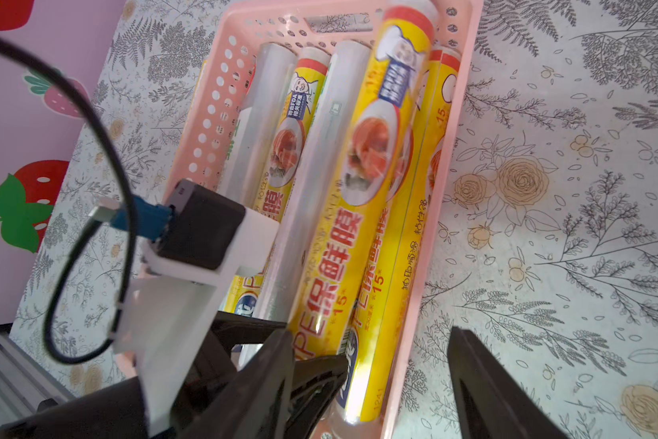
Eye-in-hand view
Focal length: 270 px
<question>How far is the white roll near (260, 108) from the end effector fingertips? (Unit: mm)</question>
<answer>roughly 266 mm</answer>
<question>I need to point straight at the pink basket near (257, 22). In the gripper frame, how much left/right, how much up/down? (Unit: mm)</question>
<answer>left 116 mm and up 114 mm</answer>
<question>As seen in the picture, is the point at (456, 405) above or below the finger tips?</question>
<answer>below</answer>
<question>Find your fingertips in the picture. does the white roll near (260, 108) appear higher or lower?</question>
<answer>higher</answer>
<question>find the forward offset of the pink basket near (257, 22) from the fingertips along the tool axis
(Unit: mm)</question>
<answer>roughly 257 mm</answer>
